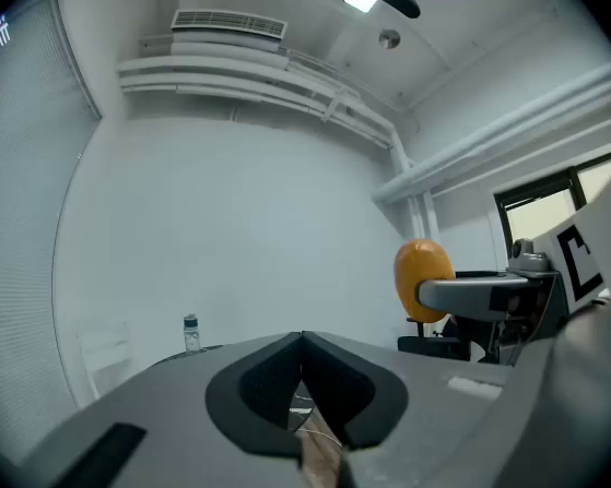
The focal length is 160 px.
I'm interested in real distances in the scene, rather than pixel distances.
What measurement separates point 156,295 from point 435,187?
284.8cm

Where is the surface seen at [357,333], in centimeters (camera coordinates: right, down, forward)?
(51.8, 87.8, 145.9)

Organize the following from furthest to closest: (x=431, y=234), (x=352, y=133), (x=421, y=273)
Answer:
(x=352, y=133)
(x=431, y=234)
(x=421, y=273)

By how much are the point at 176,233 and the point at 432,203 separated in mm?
2425

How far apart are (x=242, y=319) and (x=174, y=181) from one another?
1.163m

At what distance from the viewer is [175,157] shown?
1051mm

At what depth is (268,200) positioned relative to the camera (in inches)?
52.53

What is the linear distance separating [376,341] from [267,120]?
263.4 cm

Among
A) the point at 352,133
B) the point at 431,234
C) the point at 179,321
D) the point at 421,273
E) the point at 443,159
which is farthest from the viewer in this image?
the point at 352,133

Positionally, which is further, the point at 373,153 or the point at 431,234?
the point at 373,153

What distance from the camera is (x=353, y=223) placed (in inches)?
66.88

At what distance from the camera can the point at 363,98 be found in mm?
1596

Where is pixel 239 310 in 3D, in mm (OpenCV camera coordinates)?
(-465, 474, 1075)

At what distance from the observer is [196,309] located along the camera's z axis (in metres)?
0.947

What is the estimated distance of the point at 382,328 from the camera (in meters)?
1.612

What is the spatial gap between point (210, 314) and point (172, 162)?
1.229 metres

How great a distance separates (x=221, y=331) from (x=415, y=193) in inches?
89.92

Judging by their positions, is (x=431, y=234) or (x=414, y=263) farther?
(x=431, y=234)

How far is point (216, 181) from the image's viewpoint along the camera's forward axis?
117.5cm

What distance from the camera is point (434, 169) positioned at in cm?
124.5

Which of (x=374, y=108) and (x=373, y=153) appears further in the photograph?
(x=373, y=153)

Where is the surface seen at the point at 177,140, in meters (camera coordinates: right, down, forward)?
(-1.097, -0.907, 1.074)

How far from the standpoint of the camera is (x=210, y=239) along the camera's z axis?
1.085 metres
